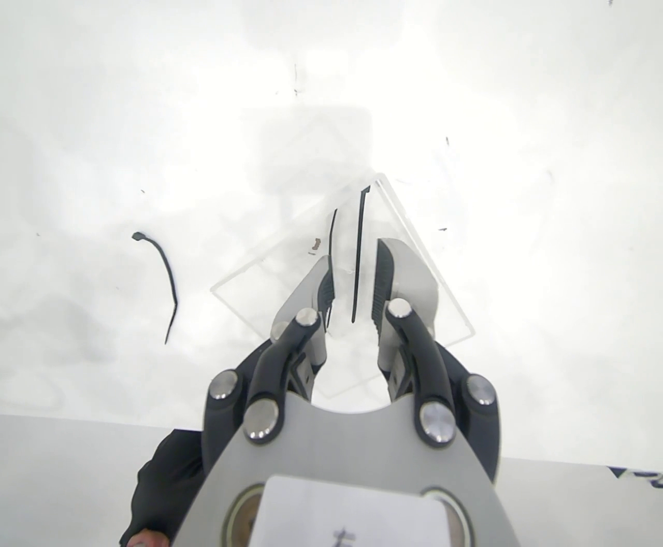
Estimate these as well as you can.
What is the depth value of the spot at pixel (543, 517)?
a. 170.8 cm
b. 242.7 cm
a. 170.8 cm
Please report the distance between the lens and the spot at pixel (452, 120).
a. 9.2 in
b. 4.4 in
b. 4.4 in
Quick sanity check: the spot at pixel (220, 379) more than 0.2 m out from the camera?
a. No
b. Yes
a. No
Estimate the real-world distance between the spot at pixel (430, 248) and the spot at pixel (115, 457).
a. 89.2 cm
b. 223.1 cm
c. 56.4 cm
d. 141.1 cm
b. 223.1 cm
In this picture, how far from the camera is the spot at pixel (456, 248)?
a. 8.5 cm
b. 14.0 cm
b. 14.0 cm
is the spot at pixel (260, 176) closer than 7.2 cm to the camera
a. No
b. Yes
a. No
